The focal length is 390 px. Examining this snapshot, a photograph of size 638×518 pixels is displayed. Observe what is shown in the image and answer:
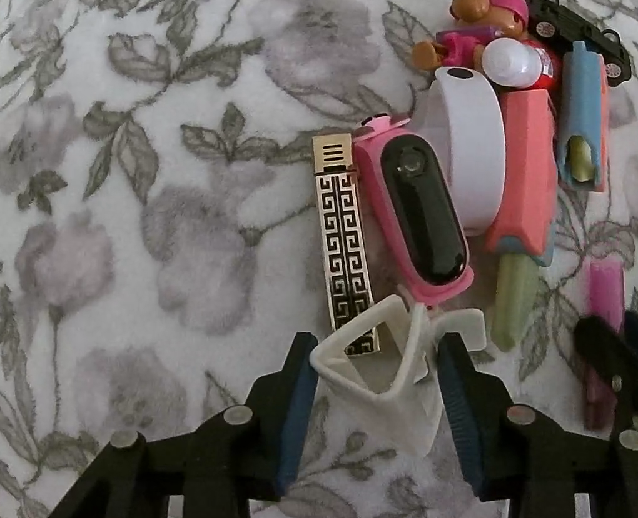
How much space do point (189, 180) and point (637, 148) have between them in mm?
236

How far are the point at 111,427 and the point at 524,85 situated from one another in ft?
0.724

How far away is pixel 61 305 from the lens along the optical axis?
147 millimetres

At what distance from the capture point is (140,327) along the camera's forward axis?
5.75 inches

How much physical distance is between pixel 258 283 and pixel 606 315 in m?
0.151

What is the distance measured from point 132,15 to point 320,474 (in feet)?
0.823

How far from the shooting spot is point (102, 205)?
15.4 centimetres

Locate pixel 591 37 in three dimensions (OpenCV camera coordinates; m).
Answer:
(0.139, -0.118, 0.139)

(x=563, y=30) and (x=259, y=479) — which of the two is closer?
(x=259, y=479)

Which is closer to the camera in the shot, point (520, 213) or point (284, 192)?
point (520, 213)

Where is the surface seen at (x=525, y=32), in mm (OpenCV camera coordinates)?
(96, -110, 141)

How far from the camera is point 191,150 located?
157 mm

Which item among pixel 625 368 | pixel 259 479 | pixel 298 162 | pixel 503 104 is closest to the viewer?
pixel 259 479

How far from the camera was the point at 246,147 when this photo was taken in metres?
0.157

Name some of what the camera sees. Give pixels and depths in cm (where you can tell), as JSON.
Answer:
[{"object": "black toy car", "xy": [570, 23], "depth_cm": 14.3}, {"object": "purple lighter", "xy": [606, 292], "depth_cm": 13.5}, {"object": "white ring band", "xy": [470, 148]}, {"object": "pink smart band", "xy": [420, 217]}, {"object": "gold patterned clip", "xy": [342, 242], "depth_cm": 13.1}]

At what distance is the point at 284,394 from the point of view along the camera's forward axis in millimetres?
90

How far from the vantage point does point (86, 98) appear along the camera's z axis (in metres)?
0.163

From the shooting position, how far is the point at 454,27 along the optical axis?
0.167 m
